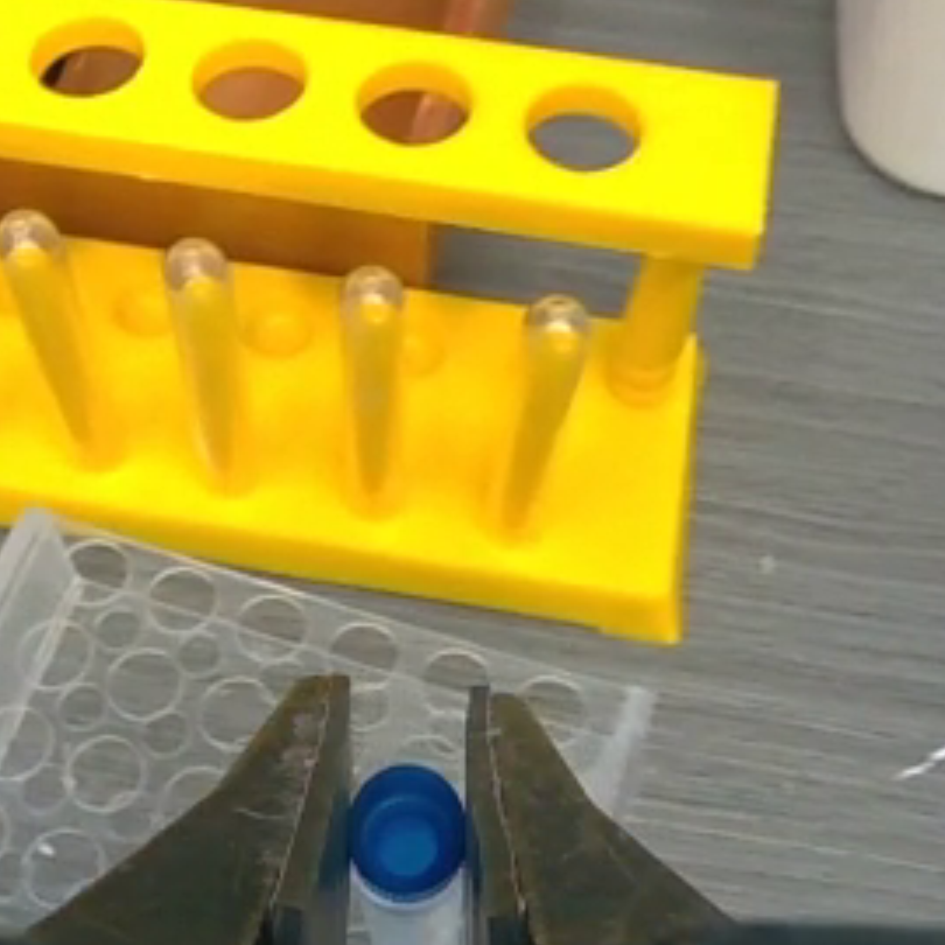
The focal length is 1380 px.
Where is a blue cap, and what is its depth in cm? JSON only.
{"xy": [404, 827], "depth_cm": 14.7}
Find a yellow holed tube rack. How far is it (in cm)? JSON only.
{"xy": [225, 418], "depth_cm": 27.9}
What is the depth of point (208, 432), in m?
0.28
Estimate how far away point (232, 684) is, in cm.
29.8
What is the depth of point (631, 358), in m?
0.30
